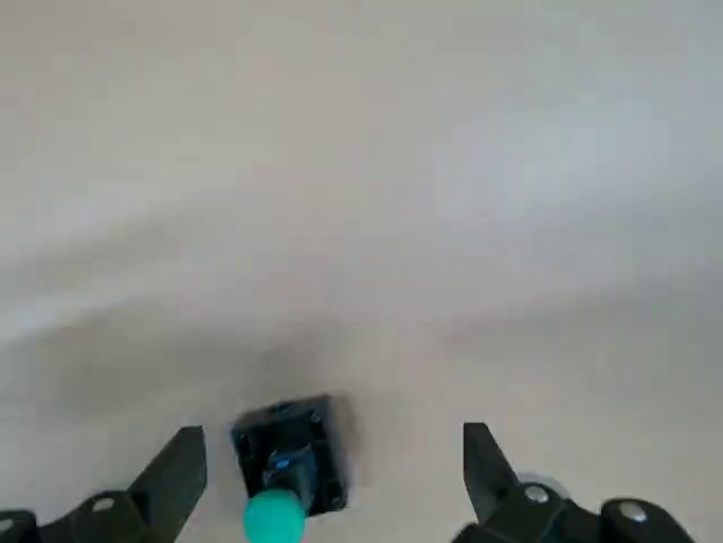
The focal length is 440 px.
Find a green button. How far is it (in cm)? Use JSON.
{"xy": [273, 518], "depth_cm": 27.5}
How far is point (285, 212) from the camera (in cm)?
34.3
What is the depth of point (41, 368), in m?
0.360
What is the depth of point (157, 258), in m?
0.350
